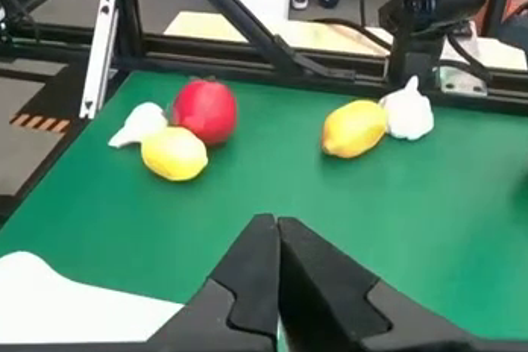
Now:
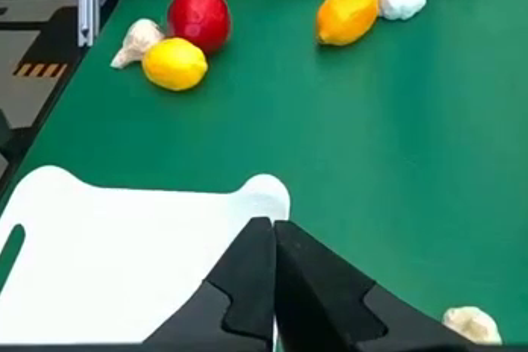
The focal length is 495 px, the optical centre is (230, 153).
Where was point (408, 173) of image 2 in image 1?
hidden
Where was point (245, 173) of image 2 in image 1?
hidden
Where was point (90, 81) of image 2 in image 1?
[84, 157]
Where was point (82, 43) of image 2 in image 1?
[84, 114]
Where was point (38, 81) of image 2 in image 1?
[34, 133]
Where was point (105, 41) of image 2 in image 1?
[107, 117]
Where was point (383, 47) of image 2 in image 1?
[388, 164]
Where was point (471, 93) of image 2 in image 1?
[473, 227]
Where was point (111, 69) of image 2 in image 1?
[108, 147]
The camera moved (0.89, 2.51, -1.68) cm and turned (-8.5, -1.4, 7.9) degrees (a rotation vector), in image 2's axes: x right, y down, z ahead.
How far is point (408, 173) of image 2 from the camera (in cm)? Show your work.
Match in image 1: hidden, so can't triangulate
Depth by eye: about 40.5 cm
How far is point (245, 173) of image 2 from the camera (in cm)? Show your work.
Match in image 1: hidden, so can't triangulate
Depth by eye: about 43.1 cm
